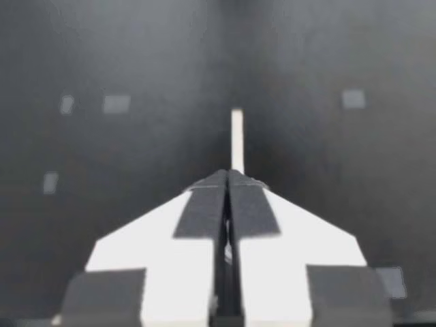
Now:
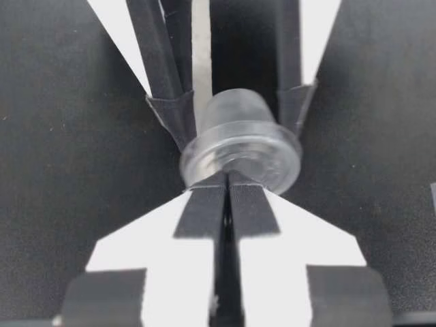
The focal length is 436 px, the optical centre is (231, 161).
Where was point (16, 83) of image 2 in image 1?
[128, 201]
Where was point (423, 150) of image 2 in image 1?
[369, 247]
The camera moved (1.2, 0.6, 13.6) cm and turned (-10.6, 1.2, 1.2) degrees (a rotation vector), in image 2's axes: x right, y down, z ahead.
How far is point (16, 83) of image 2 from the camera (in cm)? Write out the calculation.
In image 1: (128, 201)
Lens distortion: small
With the camera's turn undone = (128, 201) rotated by (10.6, -1.2, -1.2) degrees = (118, 122)
Disparity in x = 118 - 16 = 102 px
Pixels from centre = 118 - 231 = -113 px
Depth = (focal length * move right - pixels from centre * move ahead) / disparity = (436 * 1.2 - (-113) * 13.6) / 102 = (523.2 - (-1536.8)) / 102 = 2060 / 102 = 20.2 cm
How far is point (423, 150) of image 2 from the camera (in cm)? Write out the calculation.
In image 1: (369, 247)
Lens distortion: small
With the camera's turn undone = (369, 247) rotated by (10.6, -1.2, -1.2) degrees = (357, 162)
Disparity in x = 357 - 423 = -66 px
Pixels from centre = 357 - 231 = 126 px
Depth = (focal length * move right - pixels from centre * move ahead) / disparity = (436 * 1.2 - 126 * 13.6) / (-66) = (523.2 - 1713.6) / (-66) = -1190.4 / (-66) = 18.0 cm
